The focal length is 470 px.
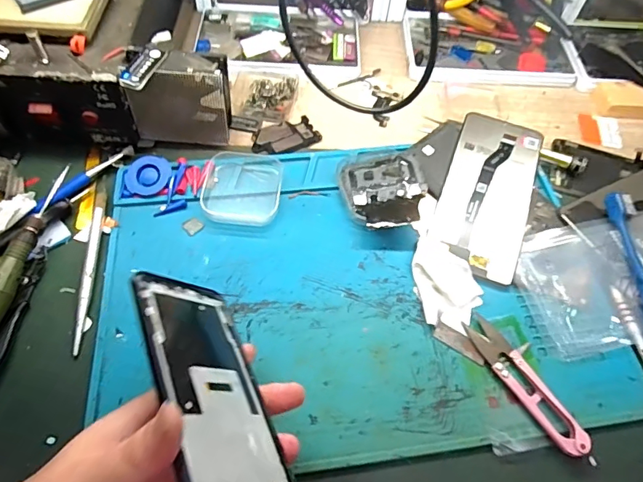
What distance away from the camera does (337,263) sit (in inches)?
14.94

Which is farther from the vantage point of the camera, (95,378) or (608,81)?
(608,81)

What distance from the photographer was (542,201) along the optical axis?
1.334 feet

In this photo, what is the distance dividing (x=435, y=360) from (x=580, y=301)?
0.413ft

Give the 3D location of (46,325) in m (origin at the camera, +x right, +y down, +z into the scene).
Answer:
(-0.197, 0.059, 0.345)

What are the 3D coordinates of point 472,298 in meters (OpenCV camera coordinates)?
(0.114, 0.042, 0.369)

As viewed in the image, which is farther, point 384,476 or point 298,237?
point 298,237

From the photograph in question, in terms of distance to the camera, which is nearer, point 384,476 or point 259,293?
point 384,476

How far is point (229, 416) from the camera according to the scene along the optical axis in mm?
266

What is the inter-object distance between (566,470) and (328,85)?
381 millimetres

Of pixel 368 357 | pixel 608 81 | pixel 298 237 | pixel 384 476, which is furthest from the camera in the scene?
pixel 608 81

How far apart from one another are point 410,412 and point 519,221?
0.585ft

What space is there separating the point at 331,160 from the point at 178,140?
0.140m

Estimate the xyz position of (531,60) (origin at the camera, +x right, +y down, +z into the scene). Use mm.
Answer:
(235, -203, 514)

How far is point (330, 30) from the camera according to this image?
525 millimetres

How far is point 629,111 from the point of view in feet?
1.523

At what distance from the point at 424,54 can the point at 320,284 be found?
296 mm

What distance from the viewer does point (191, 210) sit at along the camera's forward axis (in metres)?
0.396

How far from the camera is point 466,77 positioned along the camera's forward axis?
487 millimetres

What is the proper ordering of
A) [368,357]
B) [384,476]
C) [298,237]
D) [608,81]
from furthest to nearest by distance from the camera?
[608,81], [298,237], [368,357], [384,476]

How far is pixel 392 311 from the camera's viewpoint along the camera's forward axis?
1.193 feet

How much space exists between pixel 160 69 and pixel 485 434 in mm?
346

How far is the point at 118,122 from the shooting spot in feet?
1.282
